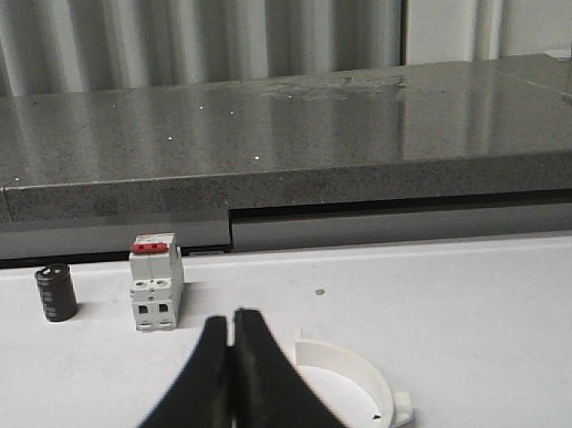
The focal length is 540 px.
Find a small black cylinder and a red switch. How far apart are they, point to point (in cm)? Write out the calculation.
Small black cylinder: at (53, 280), depth ≈ 49.3 cm
Red switch: at (139, 247), depth ≈ 47.1 cm
Difference in the image plane ≈ 8.7 cm
Depth difference = 49.3 - 47.1 = 2.2 cm
Straight-line distance = √(difference in the image plane² + depth difference²) = √(8.7² + 2.2²) = 9.0 cm
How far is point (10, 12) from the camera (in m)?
1.089
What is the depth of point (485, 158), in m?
0.540
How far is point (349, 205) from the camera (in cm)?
58.9
